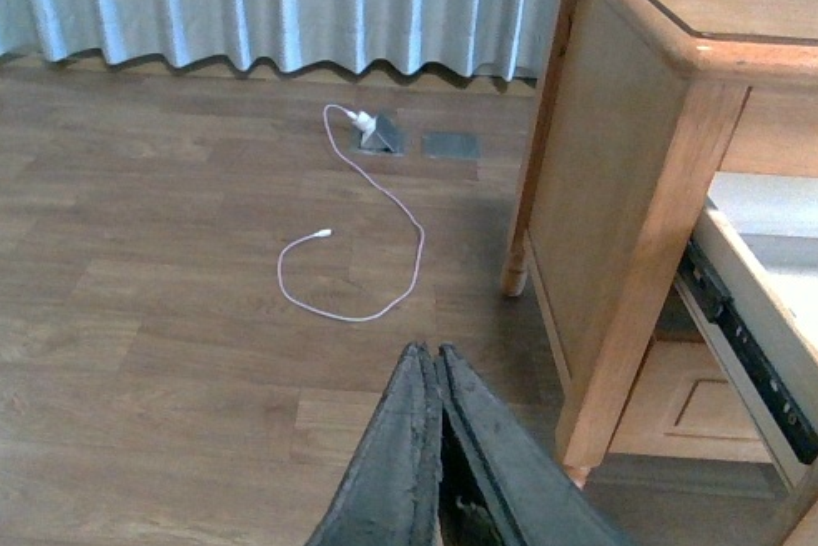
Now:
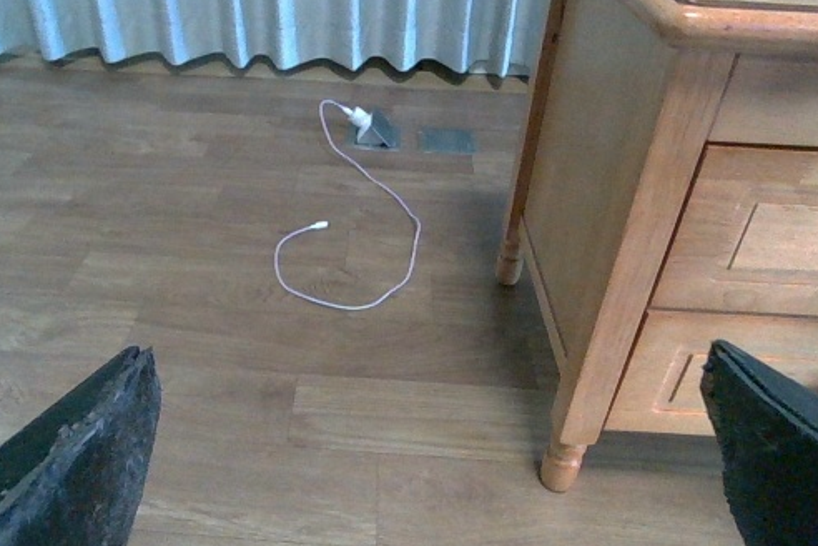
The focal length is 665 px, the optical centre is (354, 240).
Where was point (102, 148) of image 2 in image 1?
[104, 152]
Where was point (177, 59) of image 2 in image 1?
[179, 60]
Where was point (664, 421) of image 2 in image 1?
[668, 446]
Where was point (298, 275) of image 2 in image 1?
[301, 285]
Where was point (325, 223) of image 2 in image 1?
[328, 231]
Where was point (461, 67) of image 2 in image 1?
[466, 71]
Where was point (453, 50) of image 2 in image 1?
[458, 54]
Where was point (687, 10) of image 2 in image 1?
[699, 43]
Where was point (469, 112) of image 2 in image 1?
[474, 116]
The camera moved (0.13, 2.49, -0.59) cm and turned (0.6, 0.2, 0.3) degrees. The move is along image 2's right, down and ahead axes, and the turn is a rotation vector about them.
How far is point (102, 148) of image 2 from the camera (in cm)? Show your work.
Match in image 1: (104, 152)
Lens distortion: small
With the camera's turn undone = (104, 152) rotated by (-0.6, -0.2, -0.3) degrees = (101, 160)
Parallax in y = 160 − 148 = 12 px
Pixels from centre = 160 − 240 = -80 px
Depth = (focal length × move down − pixels from centre × move ahead) ÷ parallax = (665 × 2.49 − (-80) × (-0.59)) ÷ 12 = (1655.85 − 47.2) ÷ 12 = 1608.65 ÷ 12 = 134.1 cm
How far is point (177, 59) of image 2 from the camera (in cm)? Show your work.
Match in image 1: (179, 60)
Lens distortion: small
With the camera's turn undone = (179, 60) rotated by (-0.6, -0.2, -0.3) degrees = (176, 68)
Parallax in y = 68 − 59 = 9 px, too small to triangulate
Depth by eye ≈ 170.2 cm
